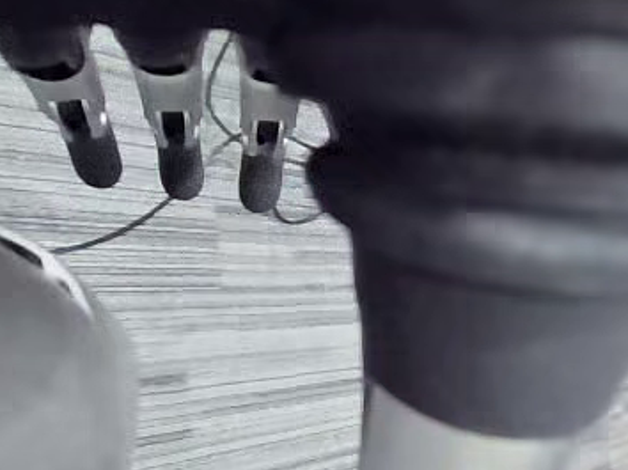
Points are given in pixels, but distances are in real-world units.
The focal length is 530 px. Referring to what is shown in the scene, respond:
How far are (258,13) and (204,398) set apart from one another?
629mm

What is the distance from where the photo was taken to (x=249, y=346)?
2.299 ft

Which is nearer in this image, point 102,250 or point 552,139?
point 552,139

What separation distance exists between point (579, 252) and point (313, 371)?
724mm

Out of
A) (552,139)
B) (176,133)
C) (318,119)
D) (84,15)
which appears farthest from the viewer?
(318,119)

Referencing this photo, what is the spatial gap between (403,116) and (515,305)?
0.025 metres

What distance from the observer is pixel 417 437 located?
76mm

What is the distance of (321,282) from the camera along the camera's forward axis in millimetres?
808

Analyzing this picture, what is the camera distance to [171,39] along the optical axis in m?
0.095

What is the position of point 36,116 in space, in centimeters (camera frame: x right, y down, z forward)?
(-32.2, -13.7, 60.5)

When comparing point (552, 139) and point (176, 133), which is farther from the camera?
point (176, 133)

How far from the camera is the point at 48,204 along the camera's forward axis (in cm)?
58.7

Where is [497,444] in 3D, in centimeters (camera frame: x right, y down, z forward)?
(2.4, 2.8, 7.2)

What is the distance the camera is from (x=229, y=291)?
0.706 m

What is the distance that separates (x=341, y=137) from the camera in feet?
0.215

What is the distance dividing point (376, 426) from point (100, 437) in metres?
0.053

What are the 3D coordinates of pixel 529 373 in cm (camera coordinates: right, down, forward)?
(2.6, 1.7, 6.8)

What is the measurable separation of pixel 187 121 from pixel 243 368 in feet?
1.877

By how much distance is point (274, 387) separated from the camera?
708mm

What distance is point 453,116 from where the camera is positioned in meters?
0.057

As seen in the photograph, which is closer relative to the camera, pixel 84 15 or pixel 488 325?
pixel 488 325

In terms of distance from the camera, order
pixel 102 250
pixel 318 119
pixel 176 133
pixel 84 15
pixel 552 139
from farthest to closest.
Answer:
pixel 318 119
pixel 102 250
pixel 176 133
pixel 84 15
pixel 552 139
